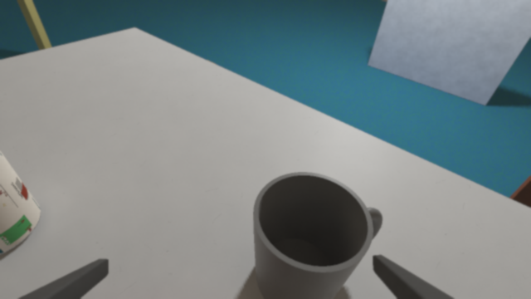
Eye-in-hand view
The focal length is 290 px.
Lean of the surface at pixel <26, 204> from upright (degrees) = 0
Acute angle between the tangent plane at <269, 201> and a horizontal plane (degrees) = 87
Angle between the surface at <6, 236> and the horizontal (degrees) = 90
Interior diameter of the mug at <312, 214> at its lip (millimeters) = 80
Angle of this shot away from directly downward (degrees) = 49
